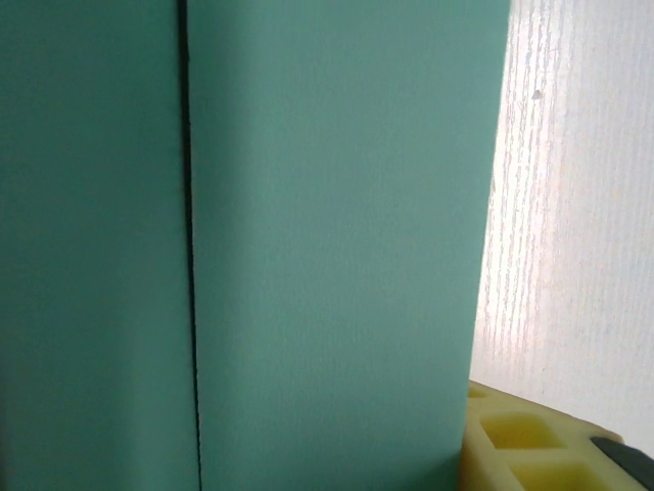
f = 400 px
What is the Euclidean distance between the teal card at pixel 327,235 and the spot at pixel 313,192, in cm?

0.6 cm.

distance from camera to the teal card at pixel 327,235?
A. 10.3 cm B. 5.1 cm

B

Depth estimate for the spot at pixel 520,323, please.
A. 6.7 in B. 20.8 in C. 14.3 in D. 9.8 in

A

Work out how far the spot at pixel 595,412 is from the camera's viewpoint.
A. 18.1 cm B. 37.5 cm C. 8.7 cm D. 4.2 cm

A

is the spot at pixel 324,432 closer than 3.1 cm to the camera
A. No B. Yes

A

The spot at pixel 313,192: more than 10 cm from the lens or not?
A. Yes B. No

B

